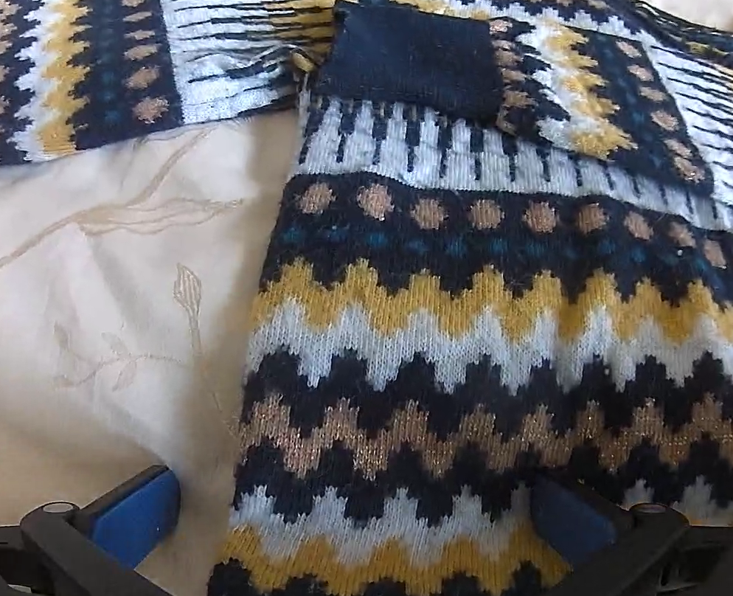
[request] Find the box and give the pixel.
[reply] not in the image
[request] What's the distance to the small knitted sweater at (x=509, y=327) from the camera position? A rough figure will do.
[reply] 0.13 m
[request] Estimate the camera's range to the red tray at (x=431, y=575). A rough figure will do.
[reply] not visible
